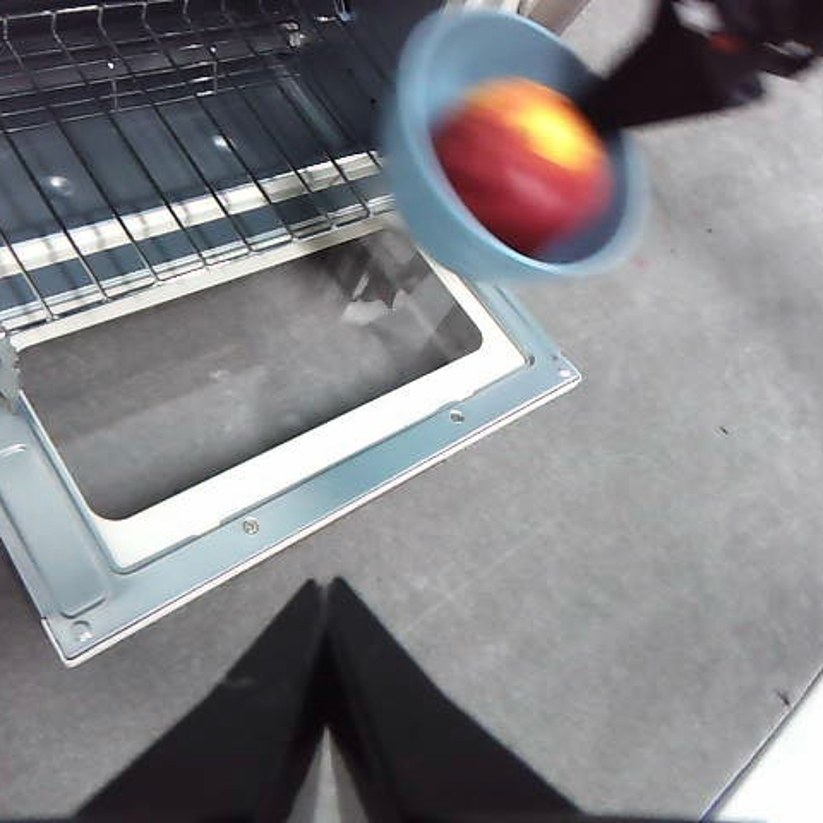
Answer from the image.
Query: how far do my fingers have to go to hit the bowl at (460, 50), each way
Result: Head 5.7 cm right, 10.0 cm up and 27.0 cm forward.
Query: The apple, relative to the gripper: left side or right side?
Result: From what I can see, right.
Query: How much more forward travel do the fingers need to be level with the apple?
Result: 23.9 cm.
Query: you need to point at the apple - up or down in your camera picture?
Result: Up from the camera's view.
